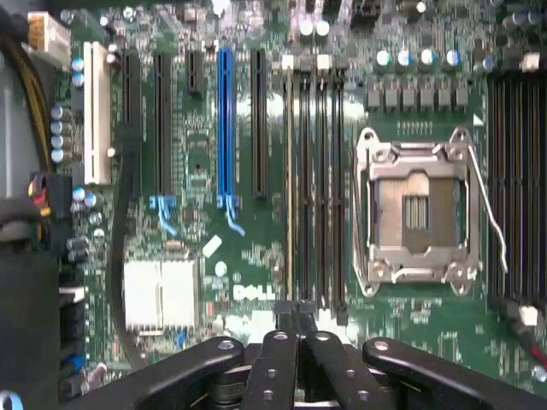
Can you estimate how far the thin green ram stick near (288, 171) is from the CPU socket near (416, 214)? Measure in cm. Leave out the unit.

8.2

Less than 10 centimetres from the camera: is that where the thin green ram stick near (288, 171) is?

Nope

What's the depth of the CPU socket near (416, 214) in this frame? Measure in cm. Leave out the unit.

20.4

